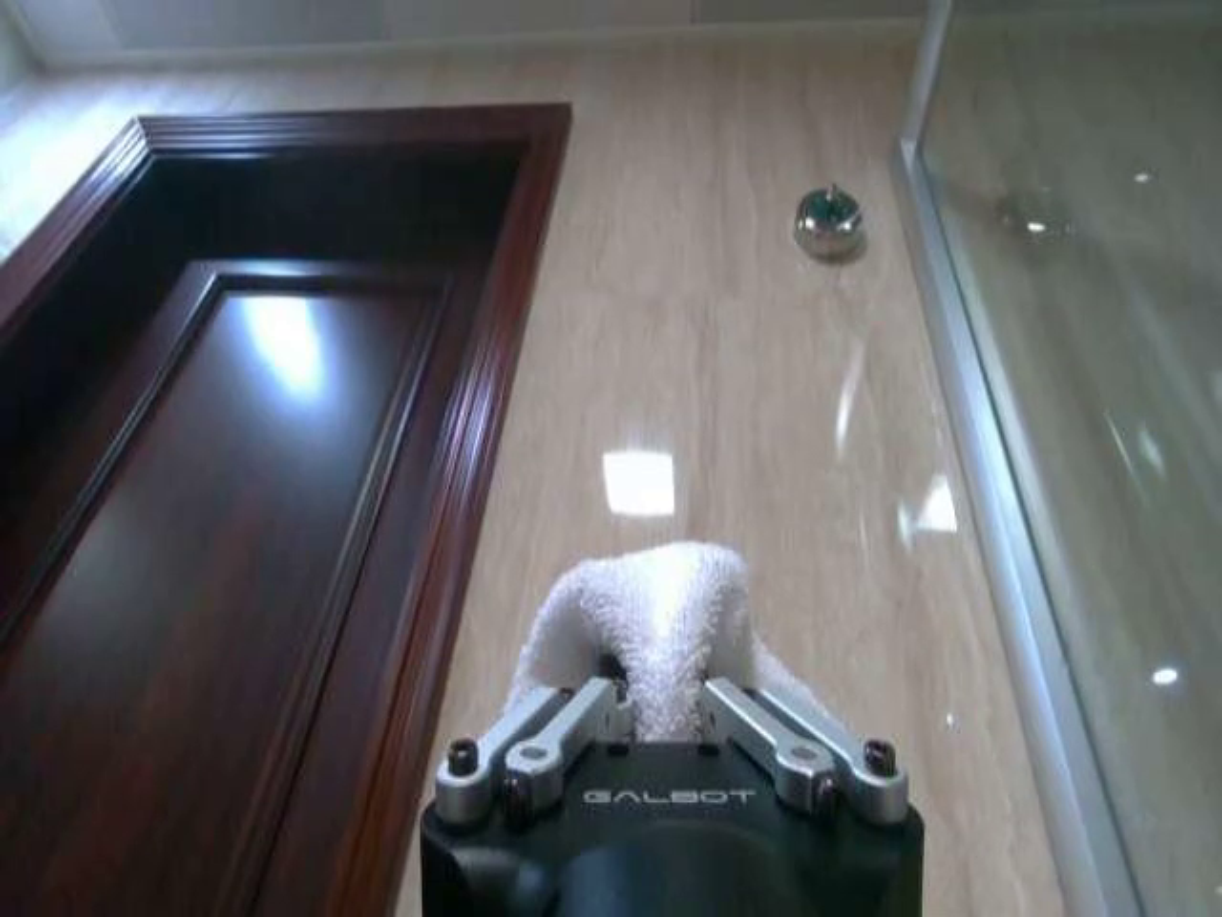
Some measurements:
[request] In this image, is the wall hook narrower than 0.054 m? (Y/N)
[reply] N
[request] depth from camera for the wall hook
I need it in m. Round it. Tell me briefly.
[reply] Estimated at 0.83 m.
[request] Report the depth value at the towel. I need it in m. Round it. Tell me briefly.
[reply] The towel sits about 0.20 m away.
